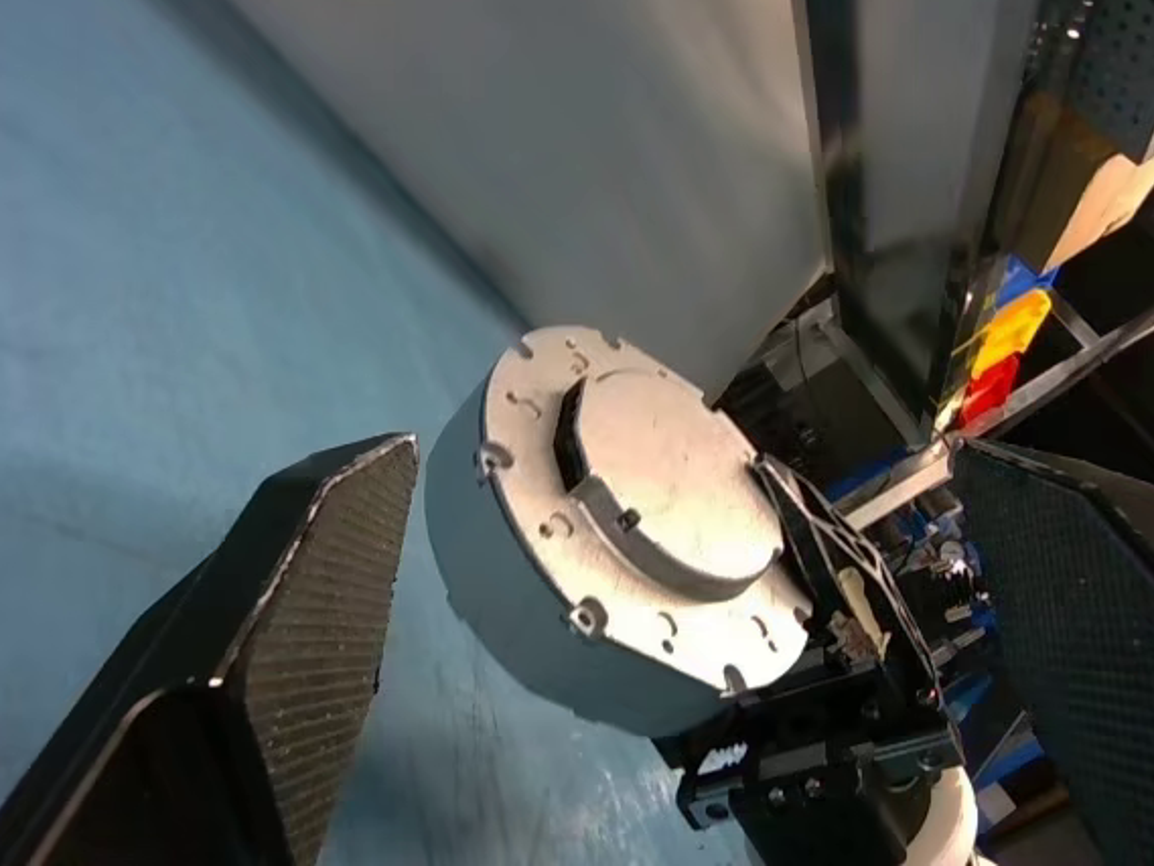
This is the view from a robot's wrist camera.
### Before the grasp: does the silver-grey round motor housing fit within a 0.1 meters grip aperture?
yes

